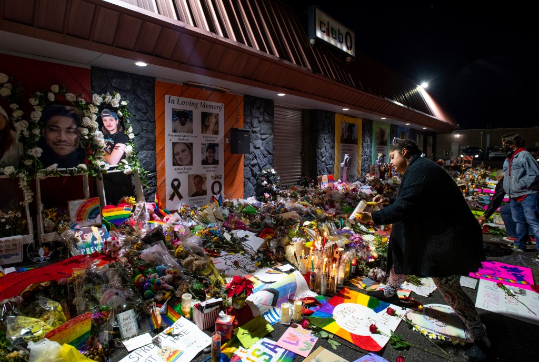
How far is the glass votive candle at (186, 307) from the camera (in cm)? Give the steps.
Edge pixels: (186, 292), (186, 318)
Physical size ≈ 27.5 cm
Size in pixels = 318 − 292 = 26 px
Focal length ≈ 290 px
Depth = focal length × physical size / size in pixels = 290 × 27.5 / 26 = 306.7 cm
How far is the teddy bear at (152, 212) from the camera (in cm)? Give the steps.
Edge pixels: (150, 202), (155, 220)
Physical size ≈ 33.3 cm
Size in pixels = √((155 − 150)² + (220 − 202)²) = 19 px
Depth = focal length × physical size / size in pixels = 290 × 33.3 / 19 = 508.3 cm
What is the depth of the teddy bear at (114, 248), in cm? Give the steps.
Edge pixels: (112, 236), (112, 258)
Physical size ≈ 29.0 cm
Size in pixels = 258 − 236 = 22 px
Depth = focal length × physical size / size in pixels = 290 × 29.0 / 22 = 382.3 cm
